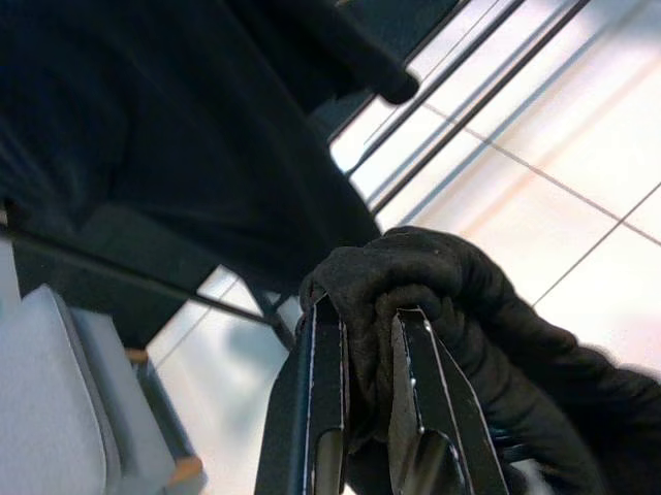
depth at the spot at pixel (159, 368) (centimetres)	114.6
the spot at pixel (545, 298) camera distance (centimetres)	76.1
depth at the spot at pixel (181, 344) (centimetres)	113.8
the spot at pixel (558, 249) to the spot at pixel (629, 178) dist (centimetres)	17.4
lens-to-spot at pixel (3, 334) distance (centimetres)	93.2
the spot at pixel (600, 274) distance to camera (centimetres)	73.2
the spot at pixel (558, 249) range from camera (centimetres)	77.4
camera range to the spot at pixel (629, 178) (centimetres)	74.9
